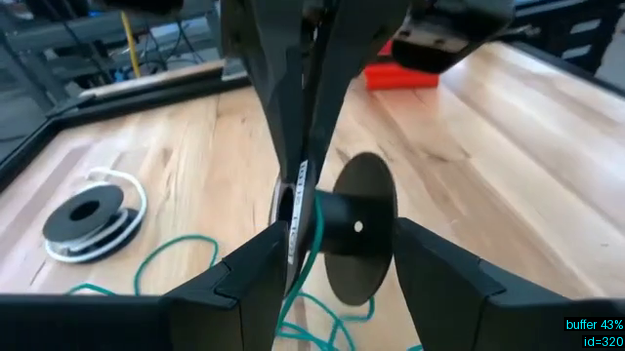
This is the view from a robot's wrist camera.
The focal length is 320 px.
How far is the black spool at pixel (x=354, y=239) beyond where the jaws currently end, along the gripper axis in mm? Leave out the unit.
18
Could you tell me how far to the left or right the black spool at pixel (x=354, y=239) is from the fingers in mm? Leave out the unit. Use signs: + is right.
6
